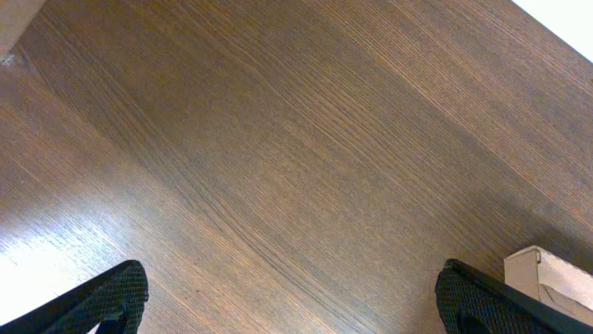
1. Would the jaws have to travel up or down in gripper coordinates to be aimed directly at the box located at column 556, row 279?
down
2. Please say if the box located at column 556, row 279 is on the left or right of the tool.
right
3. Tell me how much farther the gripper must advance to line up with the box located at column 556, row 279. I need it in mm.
160
